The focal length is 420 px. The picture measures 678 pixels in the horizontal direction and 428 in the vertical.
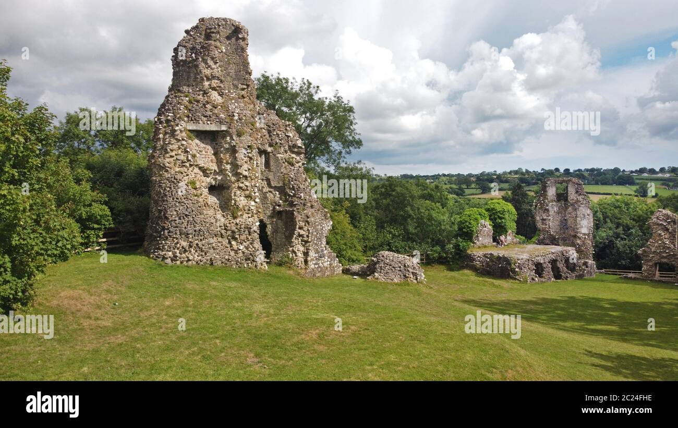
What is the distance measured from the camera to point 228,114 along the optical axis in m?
21.4

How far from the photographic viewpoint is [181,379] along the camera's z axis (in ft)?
31.1

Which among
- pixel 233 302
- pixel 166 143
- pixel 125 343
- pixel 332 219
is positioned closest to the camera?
pixel 125 343

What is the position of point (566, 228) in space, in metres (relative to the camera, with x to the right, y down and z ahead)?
(23.43, 1.45, 43.56)

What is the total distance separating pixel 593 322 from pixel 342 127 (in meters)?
27.5

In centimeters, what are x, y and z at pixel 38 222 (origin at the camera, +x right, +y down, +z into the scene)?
(-888, 25, 1248)

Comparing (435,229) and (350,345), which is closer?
(350,345)

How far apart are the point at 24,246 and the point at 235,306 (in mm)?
6545

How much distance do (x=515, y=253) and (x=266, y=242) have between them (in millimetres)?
21810

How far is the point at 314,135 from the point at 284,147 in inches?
680

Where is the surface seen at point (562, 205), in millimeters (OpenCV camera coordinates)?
(23323, -871, 44062)

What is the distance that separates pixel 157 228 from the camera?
18969 millimetres

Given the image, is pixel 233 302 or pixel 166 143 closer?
pixel 233 302

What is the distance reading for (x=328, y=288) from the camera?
68.2ft

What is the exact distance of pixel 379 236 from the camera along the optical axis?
38.1 m

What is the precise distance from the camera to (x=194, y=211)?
19.5 m

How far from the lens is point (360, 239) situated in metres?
36.3

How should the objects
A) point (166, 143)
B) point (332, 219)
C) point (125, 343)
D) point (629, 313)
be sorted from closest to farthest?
point (125, 343), point (166, 143), point (629, 313), point (332, 219)

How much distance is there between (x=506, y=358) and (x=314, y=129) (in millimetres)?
32402

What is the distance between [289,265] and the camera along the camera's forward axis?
74.9 ft

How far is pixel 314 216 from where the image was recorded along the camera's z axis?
23734 millimetres

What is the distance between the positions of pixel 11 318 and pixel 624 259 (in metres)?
55.4

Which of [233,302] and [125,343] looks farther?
[233,302]
